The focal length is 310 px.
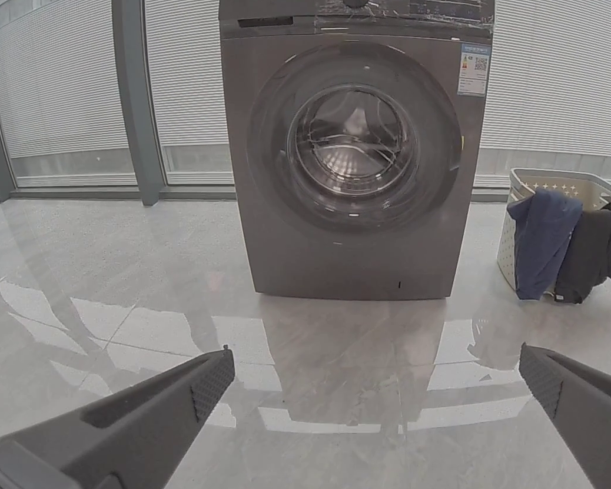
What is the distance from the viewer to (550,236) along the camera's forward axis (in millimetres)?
631

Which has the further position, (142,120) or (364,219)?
(142,120)

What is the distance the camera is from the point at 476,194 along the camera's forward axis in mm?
1378

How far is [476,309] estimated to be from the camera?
821 mm

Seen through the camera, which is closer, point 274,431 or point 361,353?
point 274,431

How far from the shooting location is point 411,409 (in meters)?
0.612

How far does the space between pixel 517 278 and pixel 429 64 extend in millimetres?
634

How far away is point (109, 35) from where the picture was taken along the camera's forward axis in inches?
49.06

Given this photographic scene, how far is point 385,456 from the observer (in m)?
0.538

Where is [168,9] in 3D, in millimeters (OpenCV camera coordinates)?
(-711, -1069, 1174)

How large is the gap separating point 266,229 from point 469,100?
0.585 m

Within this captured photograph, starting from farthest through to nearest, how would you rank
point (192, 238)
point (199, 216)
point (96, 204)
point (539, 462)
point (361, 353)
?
point (96, 204) > point (199, 216) > point (192, 238) > point (361, 353) > point (539, 462)

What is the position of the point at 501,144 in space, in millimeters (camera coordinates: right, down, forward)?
(982, -493, 1289)

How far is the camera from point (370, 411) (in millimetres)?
627

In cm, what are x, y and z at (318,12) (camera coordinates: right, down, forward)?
(0.8, -45.1, 50.0)

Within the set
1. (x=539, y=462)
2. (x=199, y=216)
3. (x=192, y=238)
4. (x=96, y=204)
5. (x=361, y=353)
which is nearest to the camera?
(x=539, y=462)

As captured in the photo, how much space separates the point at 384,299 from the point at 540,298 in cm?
51.0

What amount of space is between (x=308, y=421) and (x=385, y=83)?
0.722 meters

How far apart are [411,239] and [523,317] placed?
0.431 meters

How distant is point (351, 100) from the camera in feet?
1.999

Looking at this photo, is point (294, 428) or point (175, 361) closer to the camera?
point (294, 428)

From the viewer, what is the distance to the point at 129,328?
0.879m

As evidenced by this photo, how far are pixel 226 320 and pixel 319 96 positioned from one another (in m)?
0.659
